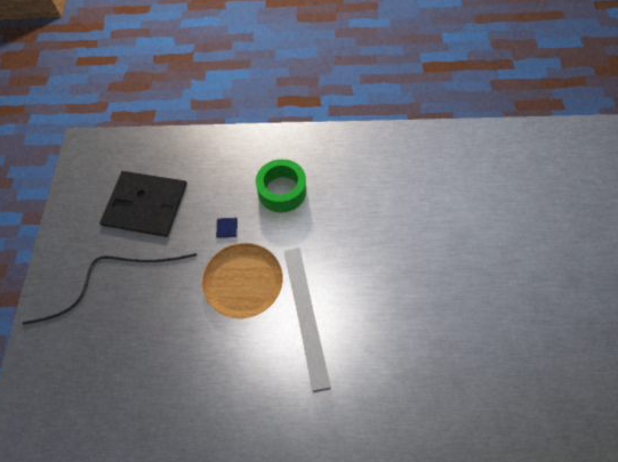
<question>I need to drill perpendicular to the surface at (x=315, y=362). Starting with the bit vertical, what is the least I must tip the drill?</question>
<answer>About 0°.</answer>
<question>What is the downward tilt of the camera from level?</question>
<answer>About 62°.</answer>
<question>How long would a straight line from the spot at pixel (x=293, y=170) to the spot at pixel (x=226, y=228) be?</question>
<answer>About 195 mm.</answer>
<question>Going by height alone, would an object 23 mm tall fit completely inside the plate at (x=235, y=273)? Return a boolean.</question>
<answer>False</answer>
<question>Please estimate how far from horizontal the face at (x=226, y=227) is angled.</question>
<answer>About 0°.</answer>
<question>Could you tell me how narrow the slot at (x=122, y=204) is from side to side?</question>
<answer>About 23 mm.</answer>
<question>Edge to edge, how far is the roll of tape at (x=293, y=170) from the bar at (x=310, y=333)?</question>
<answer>About 104 mm.</answer>
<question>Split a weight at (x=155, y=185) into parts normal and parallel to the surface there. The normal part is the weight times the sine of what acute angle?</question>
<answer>About 90°.</answer>
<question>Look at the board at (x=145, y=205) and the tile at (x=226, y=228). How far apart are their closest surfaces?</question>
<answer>About 97 mm.</answer>
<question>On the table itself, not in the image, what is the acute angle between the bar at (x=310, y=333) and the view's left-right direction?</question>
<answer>About 78°.</answer>
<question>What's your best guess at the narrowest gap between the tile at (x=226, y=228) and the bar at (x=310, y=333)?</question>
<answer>About 114 mm.</answer>
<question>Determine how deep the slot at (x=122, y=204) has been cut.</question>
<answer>About 7 mm.</answer>
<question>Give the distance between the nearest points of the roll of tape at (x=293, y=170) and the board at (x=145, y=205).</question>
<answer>About 169 mm.</answer>
